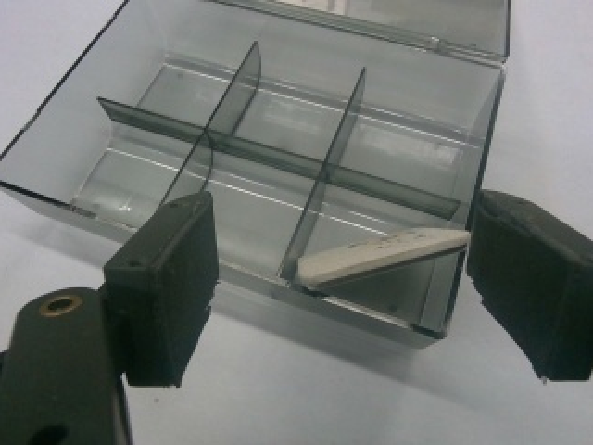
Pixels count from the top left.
the spot at pixel column 421, row 110 or the spot at pixel column 354, row 253 farther away: the spot at pixel column 421, row 110
the spot at pixel column 30, row 280 depth: 191mm
viewer distance to the spot at pixel column 373, row 371: 163mm
the spot at pixel column 225, row 178 z distance from camera: 202mm
